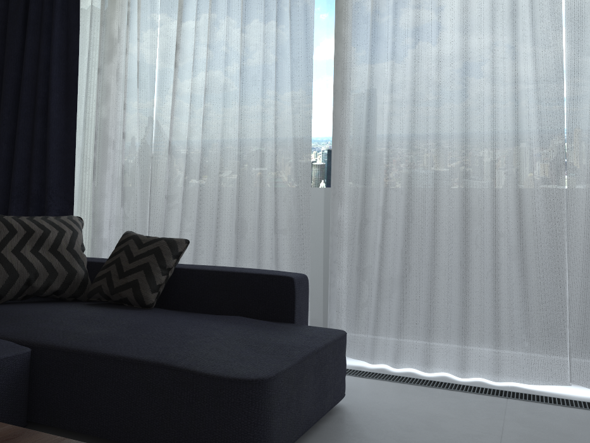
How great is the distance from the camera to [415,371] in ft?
9.57

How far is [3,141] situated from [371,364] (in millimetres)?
2985

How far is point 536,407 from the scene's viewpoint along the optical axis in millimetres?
2405

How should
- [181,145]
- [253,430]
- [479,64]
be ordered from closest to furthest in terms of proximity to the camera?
1. [253,430]
2. [479,64]
3. [181,145]

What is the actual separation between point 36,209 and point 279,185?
186 centimetres

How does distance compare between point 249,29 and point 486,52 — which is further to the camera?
point 249,29

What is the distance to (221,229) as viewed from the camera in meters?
3.38

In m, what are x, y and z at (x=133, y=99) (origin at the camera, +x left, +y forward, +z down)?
(1.08, 3.66, -0.81)

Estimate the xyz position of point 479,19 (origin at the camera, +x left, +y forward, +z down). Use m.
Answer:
(-0.94, 2.80, -1.03)

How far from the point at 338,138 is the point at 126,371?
184 cm

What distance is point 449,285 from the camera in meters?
2.85

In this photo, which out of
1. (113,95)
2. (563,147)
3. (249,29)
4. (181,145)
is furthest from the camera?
(113,95)

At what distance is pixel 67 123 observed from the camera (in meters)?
3.81

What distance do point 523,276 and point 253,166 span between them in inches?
62.9

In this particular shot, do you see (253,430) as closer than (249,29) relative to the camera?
Yes

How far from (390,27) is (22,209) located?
281cm

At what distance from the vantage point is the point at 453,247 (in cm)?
284

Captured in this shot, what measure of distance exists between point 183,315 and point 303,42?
1715 mm

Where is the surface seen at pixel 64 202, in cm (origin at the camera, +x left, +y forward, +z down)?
(157, 380, -13)

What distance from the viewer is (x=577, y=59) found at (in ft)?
8.47

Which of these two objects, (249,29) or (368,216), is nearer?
(368,216)

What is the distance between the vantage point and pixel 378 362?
117 inches

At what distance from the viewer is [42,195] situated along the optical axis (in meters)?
3.91
